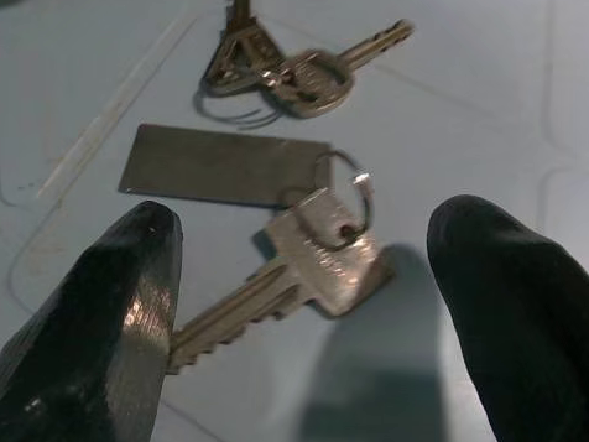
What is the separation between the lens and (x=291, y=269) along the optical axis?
0.345ft

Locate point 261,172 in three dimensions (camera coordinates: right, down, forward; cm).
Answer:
(-0.8, -1.2, 11.9)

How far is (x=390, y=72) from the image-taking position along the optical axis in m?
0.142

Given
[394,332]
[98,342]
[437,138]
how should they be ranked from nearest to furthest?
[98,342] < [394,332] < [437,138]

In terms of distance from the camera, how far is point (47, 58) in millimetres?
131

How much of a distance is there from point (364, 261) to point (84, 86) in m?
0.085

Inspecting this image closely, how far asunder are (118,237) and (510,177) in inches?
3.77

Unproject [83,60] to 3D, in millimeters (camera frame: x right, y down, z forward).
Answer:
(-57, -44, 132)

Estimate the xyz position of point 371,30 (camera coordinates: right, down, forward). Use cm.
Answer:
(2.3, -5.8, 15.0)

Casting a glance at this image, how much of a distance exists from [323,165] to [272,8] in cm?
5.9

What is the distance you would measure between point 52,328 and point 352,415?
57mm

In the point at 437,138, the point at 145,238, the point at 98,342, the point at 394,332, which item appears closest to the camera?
the point at 98,342

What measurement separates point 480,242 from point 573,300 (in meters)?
0.022

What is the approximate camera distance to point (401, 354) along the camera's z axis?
10.2cm

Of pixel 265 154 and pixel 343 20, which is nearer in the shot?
pixel 265 154

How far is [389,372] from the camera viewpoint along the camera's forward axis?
100 millimetres

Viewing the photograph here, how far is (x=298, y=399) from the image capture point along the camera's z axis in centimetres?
9.6

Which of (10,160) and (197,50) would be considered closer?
(10,160)

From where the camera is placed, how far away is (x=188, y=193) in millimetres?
116

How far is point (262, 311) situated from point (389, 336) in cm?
2.6

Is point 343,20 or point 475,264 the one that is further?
point 343,20

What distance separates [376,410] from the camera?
97 mm

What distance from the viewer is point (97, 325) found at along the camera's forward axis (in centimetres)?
6.3
